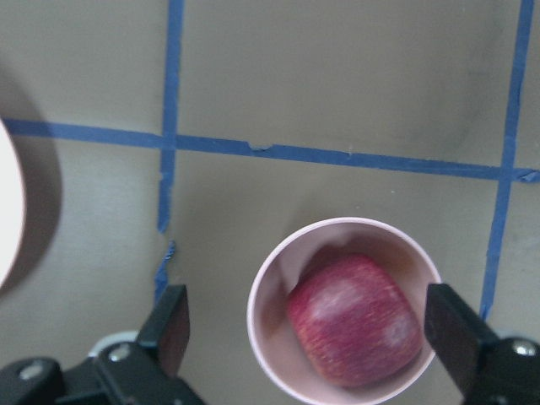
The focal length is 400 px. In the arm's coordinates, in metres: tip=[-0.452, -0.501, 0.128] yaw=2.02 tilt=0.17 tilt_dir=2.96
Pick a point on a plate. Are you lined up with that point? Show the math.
Plate: pixel (12, 189)
Going straight down, the gripper lands at: (283, 249)
Error right in the image ≈ -0.166 m
Error up in the image ≈ 0.042 m
Image right, in the arm's axes = (cos(yaw), sin(yaw)) = (cos(2.02), sin(2.02)) = (-0.434, 0.901)
Image up, in the arm's axes = (-sin(yaw), cos(yaw)) = (-0.901, -0.434)
Move = error right × image right + error up × image up = -0.166 × (-0.434, 0.901) + 0.042 × (-0.901, -0.434) = (0.034, -0.168) m
Goal = tip + move = (-0.452, -0.501) + (0.034, -0.168) = (-0.418, -0.669) m
Distance to move = √(0.034² + (-0.168)²) = 0.171 m
Lined up (within 0.02 m)? 0.171 ≥ 0.02, so no
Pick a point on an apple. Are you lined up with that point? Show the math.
Apple: pixel (355, 322)
Going straight down, the gripper lands at: (283, 249)
Error right in the image ≈ 0.037 m
Error up in the image ≈ -0.034 m
Image right, in the arm's axes = (cos(yaw), sin(yaw)) = (cos(2.02), sin(2.02)) = (-0.434, 0.901)
Image up, in the arm's axes = (-sin(yaw), cos(yaw)) = (-0.901, -0.434)
Move = error right × image right + error up × image up = 0.037 × (-0.434, 0.901) + (-0.034) × (-0.901, -0.434) = (0.015, 0.048) m
Goal = tip + move = (-0.452, -0.501) + (0.015, 0.048) = (-0.437, -0.453) m
Distance to move = √(0.015² + 0.048²) = 0.050 m
Lined up (within 0.02 m)? 0.050 ≥ 0.02, so no
